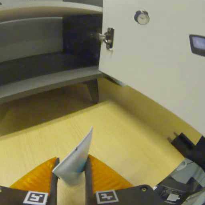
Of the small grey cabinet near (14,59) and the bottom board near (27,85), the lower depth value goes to the bottom board.
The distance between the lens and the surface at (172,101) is 9 inches.
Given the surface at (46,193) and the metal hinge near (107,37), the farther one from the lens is the metal hinge near (107,37).
